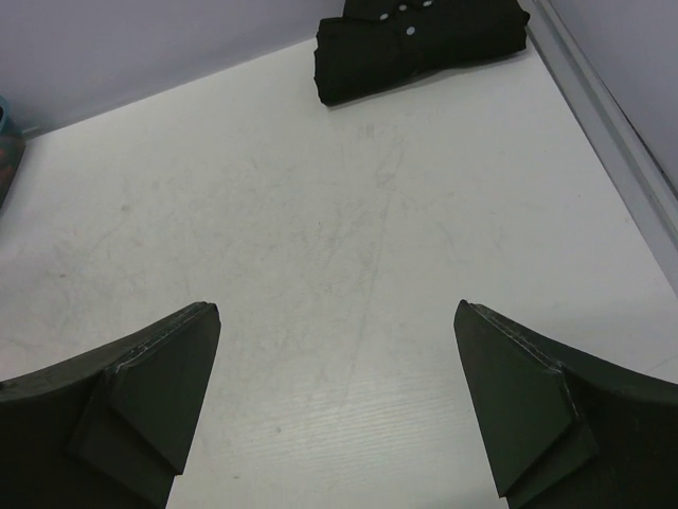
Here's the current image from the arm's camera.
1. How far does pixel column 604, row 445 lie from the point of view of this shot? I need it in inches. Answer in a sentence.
Looking through the camera, pixel column 604, row 445 is about 2.7 in away.
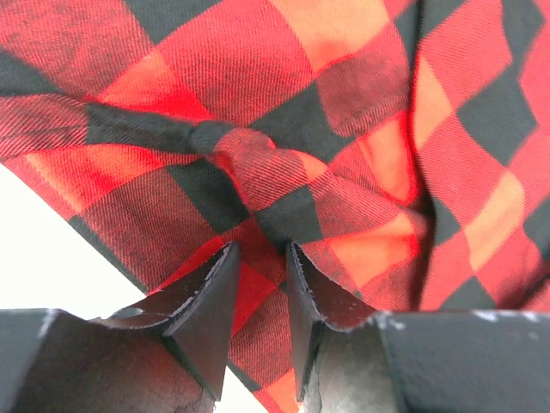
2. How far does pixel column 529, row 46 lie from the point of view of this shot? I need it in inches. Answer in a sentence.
Looking through the camera, pixel column 529, row 46 is about 6.6 in away.
